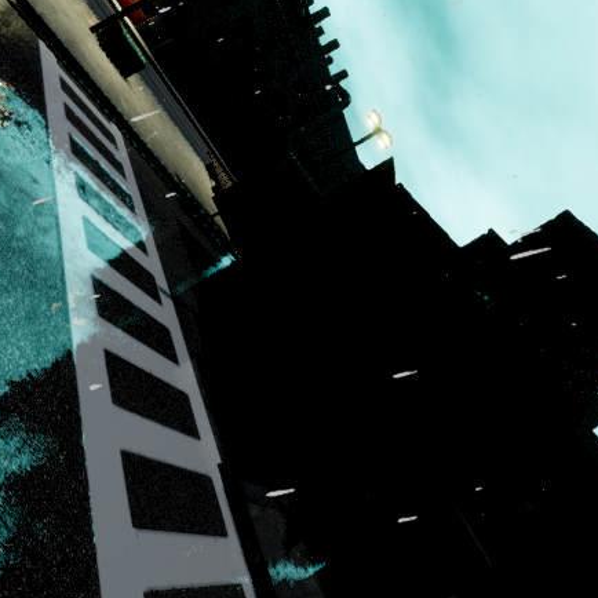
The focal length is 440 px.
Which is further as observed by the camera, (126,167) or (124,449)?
(126,167)

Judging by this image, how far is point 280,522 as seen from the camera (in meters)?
7.16

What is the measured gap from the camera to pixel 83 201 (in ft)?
26.1

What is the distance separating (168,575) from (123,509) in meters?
0.80

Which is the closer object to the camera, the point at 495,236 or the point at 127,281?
the point at 127,281

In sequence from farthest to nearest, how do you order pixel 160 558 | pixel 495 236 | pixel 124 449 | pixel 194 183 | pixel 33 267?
1. pixel 194 183
2. pixel 495 236
3. pixel 33 267
4. pixel 124 449
5. pixel 160 558

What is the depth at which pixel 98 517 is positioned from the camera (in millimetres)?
4252

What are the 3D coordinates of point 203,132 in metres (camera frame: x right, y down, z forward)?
(-9.16, -16.55, 44.37)

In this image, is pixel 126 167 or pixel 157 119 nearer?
pixel 126 167

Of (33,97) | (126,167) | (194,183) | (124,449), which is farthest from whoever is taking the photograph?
(194,183)

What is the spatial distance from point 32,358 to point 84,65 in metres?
11.2

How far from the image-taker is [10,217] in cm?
569

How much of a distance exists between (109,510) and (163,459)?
129 cm

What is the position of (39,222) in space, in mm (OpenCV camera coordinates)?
(-3355, -1033, 6234)

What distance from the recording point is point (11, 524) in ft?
11.4

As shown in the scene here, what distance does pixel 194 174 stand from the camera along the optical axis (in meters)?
21.2

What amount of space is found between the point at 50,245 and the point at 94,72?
9.67 meters

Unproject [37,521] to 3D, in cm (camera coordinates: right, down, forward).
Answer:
(-194, 167, 369)

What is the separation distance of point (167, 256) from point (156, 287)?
2.03 m

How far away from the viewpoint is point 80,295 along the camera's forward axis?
6.13 m

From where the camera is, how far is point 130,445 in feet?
17.3

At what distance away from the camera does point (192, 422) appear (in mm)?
6984

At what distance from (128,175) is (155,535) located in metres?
9.14
